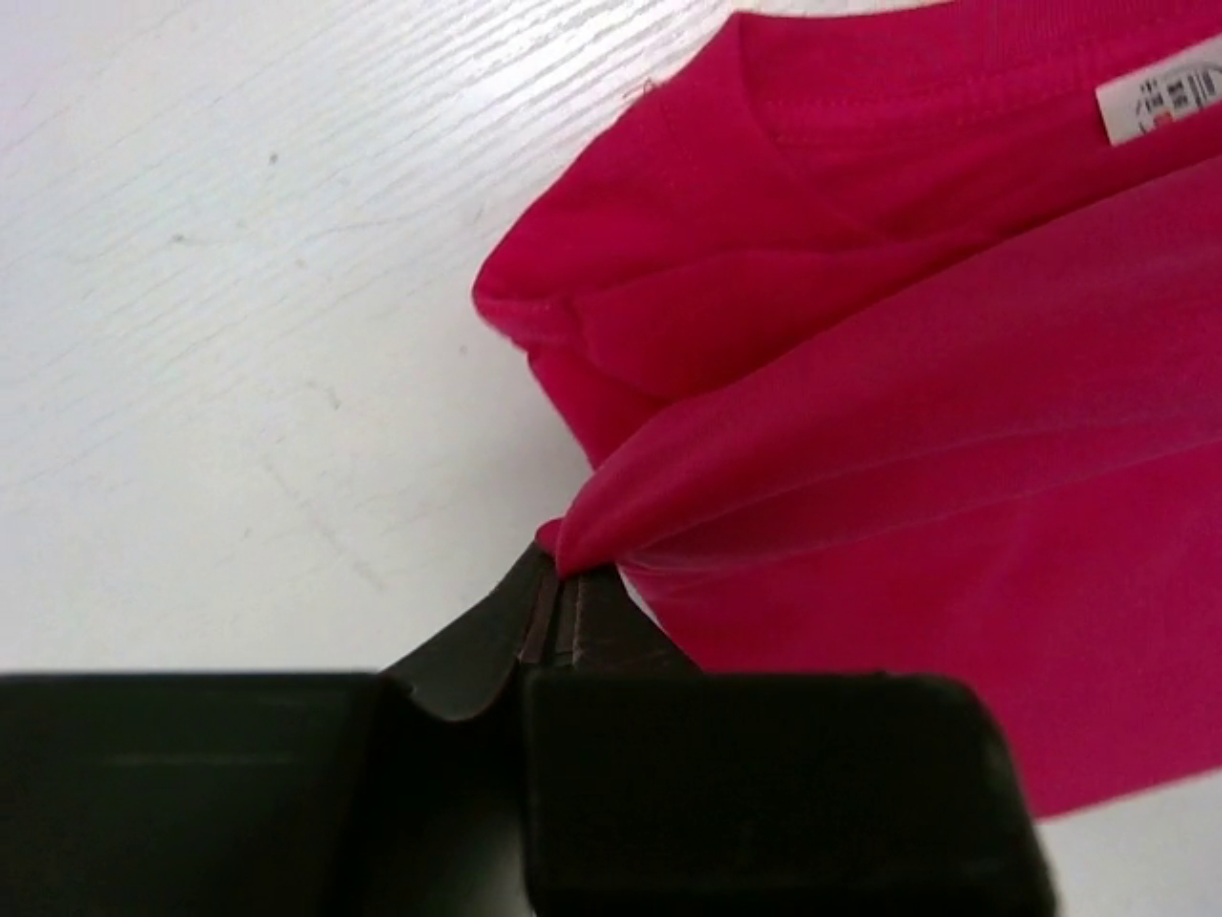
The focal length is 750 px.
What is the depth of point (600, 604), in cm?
10.3
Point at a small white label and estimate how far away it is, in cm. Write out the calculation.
Pixel: (1159, 106)
Edges: (1155, 65), (1178, 119)
Span in the image = √((1178 - 1155)² + (119 - 65)²) = 59 px
Physical span ≈ 1.3 cm
Distance = focal length · physical span / span in the image = 750 · 1.3 / 59 = 16.5 cm
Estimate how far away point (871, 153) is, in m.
0.173
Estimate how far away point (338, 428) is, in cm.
22.2
